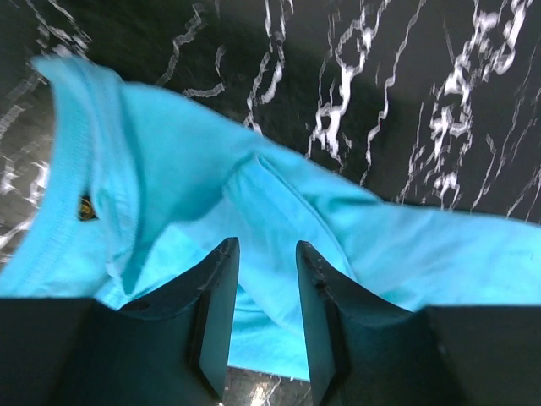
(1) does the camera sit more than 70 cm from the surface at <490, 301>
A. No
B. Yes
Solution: A
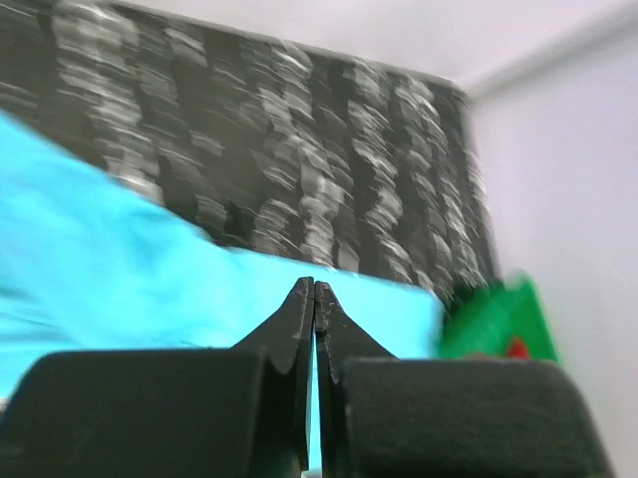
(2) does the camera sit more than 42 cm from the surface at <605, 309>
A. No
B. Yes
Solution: B
